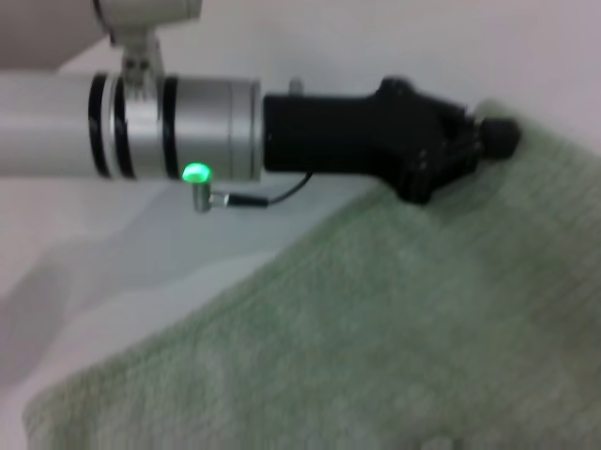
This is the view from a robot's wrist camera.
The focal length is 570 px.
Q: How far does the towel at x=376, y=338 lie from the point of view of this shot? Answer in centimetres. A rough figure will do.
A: approx. 30 cm
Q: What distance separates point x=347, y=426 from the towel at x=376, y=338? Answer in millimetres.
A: approx. 46 mm
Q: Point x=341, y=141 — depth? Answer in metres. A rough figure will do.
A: approx. 0.31 m
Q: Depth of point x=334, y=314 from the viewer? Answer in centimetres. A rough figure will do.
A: approx. 31 cm
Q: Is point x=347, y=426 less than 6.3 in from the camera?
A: no
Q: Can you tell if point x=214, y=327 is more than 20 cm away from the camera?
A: yes
